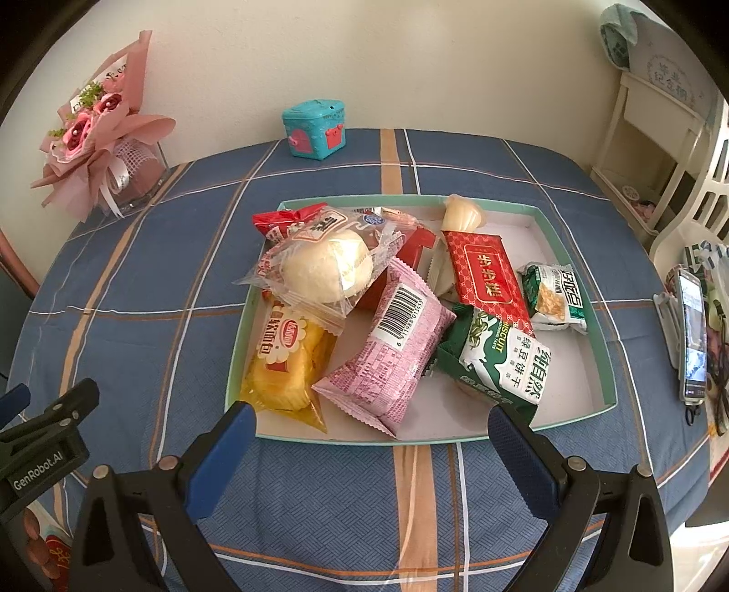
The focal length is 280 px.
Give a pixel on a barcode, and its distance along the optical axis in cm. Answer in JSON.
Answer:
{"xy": [400, 313], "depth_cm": 16.8}

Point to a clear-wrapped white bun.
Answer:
[319,269]

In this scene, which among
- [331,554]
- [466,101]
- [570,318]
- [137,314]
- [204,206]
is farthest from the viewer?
[466,101]

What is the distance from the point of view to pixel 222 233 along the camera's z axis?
0.967 feet

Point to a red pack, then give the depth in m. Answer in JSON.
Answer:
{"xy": [488, 278], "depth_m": 0.203}

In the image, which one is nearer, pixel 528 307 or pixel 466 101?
pixel 528 307

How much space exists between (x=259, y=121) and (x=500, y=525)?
2.153ft

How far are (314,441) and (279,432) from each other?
3.9cm

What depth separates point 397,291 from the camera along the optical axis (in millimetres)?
174

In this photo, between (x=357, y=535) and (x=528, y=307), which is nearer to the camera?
(x=357, y=535)

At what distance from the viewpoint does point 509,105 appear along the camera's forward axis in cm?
36.4

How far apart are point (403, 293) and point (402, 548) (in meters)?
0.17

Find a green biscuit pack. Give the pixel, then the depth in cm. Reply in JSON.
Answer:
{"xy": [506, 360], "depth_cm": 14.9}

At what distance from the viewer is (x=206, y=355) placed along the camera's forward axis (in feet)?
0.71

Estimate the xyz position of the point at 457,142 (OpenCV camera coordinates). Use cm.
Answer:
(15.5, -31.5, 40.3)

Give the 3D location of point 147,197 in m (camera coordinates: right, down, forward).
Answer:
(-0.436, -0.242, 0.381)

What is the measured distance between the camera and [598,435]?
0.527 feet

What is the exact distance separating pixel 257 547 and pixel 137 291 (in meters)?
0.31

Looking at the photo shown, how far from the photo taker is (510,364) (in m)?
0.15

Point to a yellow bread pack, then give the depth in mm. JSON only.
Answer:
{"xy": [285, 364], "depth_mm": 157}

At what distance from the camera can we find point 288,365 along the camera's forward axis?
0.514ft

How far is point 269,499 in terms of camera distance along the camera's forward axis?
15.5 centimetres

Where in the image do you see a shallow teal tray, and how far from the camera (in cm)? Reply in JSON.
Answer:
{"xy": [604, 362], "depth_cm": 17.0}
